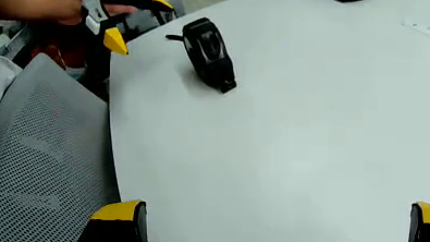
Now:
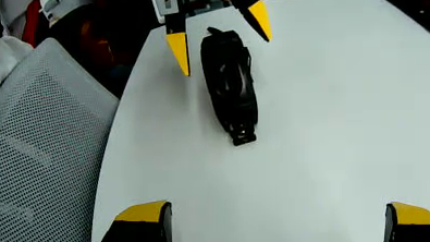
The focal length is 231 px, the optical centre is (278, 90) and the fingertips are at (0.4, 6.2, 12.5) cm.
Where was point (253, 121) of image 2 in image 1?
[231, 73]
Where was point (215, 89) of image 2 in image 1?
[201, 57]
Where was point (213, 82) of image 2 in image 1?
[200, 48]
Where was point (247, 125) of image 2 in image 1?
[228, 77]
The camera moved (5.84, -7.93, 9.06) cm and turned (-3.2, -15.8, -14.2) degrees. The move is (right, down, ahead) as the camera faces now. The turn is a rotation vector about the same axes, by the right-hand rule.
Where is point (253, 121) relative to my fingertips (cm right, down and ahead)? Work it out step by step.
Match in image 1: (231, 73)
Lens distortion: small
With the camera's turn undone = (231, 73) rotated by (3.2, 15.8, 14.2) degrees = (302, 57)
Disparity in y = 57 − 121 = -64 px
Pixels from centre = 57 − 90 = -33 px
Depth = (focal length × move down − pixels from centre × move ahead) / disparity = (231 × (-7.93) − (-33) × 9.06) / (-64) = (-1831.83 − (-298.98)) / (-64) = -1532.85 / (-64) = 24.0 cm
Right of the camera = (x − centre x) × depth / focal length = (253 − 278) × 24.0 / 231 = -2.6 cm
Down from the camera = (y − centre y) × depth / focal length = (121 − 90) × 24.0 / 231 = 3.2 cm
Offset = (right, down, depth) − fingertips = (-2.6, 3.2, 24.0) − (0.4, 6.2, 12.5) = (-3.0, -3.0, 11.5) cm
Between the fingers? no
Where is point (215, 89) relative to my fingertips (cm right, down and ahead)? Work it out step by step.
Match in image 1: (201, 57)
Lens distortion: small
With the camera's turn undone = (201, 57) rotated by (3.2, 15.8, 14.2) degrees = (278, 36)
Disparity in x = 278 − 215 = 63 px
Pixels from centre = 278 − 278 = 0 px
Depth = (focal length × move right − pixels from centre × move ahead) / disparity = (231 × 5.84 − 0 × 9.06) / 63 = (1349.04 − 0) / 63 = 1349.04 / 63 = 21.4 cm
Right of the camera ≈ -6.1 cm
Down from the camera ≈ -0.1 cm
Offset = (right, down, depth) − fingertips = (-6.1, -0.1, 21.4) − (0.4, 6.2, 12.5) = (-6.5, -6.3, 8.9) cm
Between the fingers? no
